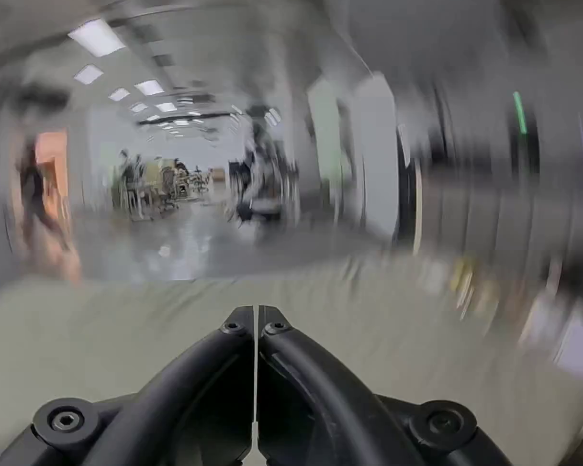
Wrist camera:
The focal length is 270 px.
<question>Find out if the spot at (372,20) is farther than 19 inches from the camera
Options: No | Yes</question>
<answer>Yes</answer>
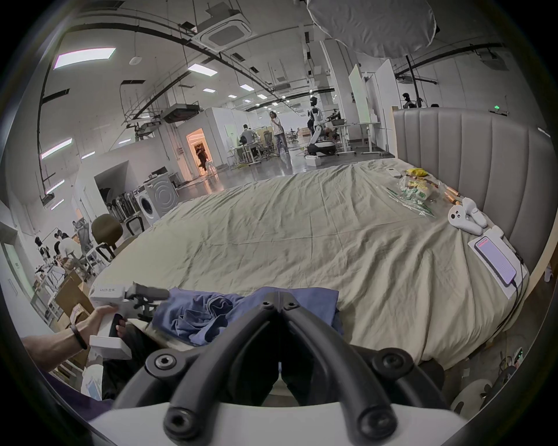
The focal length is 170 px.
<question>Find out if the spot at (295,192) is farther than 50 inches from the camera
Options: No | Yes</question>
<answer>No</answer>
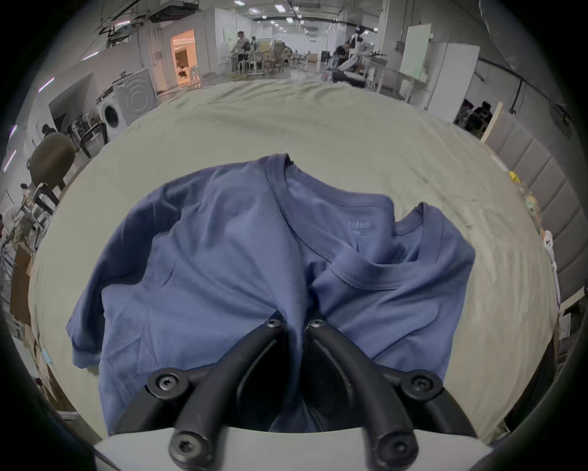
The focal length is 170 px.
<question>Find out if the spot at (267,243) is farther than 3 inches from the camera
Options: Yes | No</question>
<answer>Yes</answer>
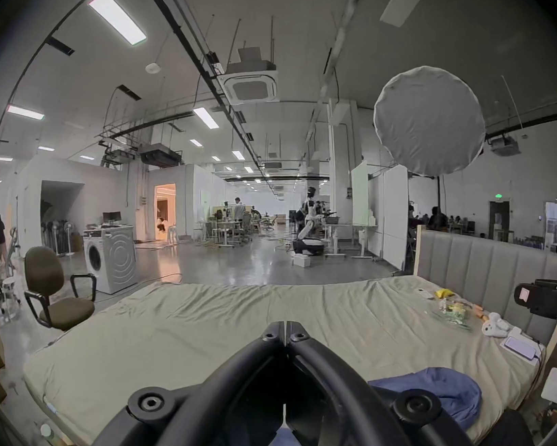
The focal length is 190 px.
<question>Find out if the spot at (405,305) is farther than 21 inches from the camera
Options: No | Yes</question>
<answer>Yes</answer>
